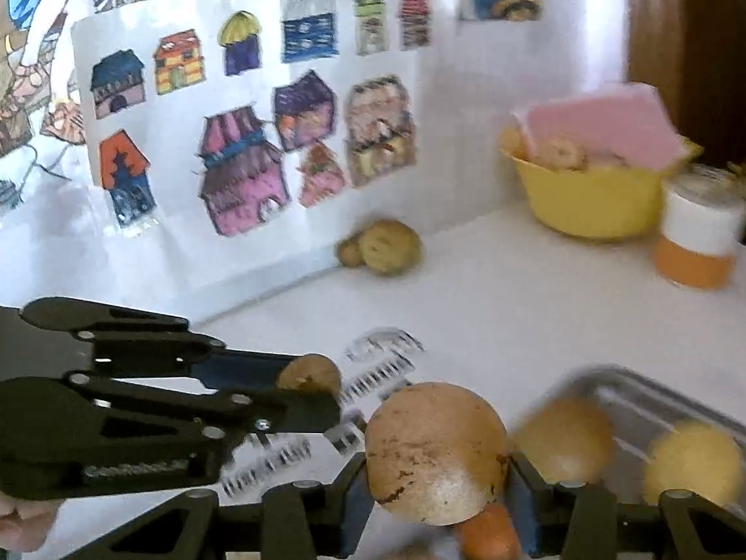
Is the brownish-yellow fruit at (435, 443) thinner than 90 mm in width? (yes/no)
Yes.
can you tell me if the yellow bowl at (605, 203) is down or up from the brownish-yellow fruit at (435, 443) in the picture?
Up.
For the yellow bowl at (605, 203), the stationary target, which direction must the brownish-yellow fruit at (435, 443) be moved horizontally in the image?
Right.
Against the yellow bowl at (605, 203), is the brownish-yellow fruit at (435, 443) nearer to or farther from the camera? Reply closer or farther.
Closer.
